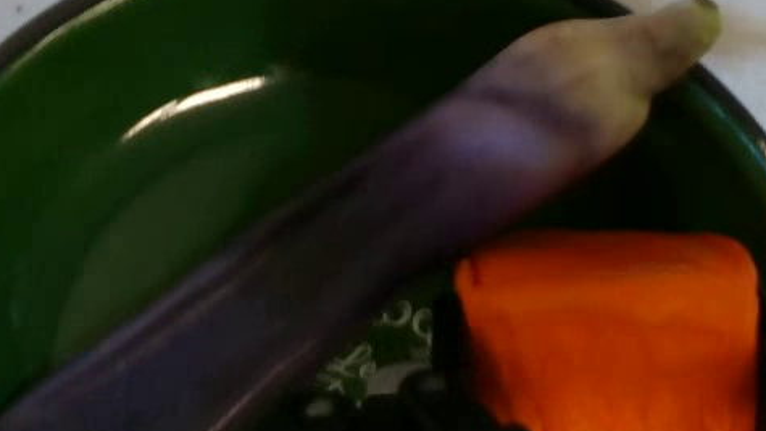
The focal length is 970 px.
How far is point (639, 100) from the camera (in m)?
0.186
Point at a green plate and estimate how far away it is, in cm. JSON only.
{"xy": [63, 189], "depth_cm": 22.9}
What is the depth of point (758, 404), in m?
0.161
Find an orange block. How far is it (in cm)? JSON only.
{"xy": [615, 349], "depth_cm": 16.0}
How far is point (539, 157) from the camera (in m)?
0.183
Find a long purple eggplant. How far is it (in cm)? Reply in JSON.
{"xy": [387, 220], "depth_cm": 18.4}
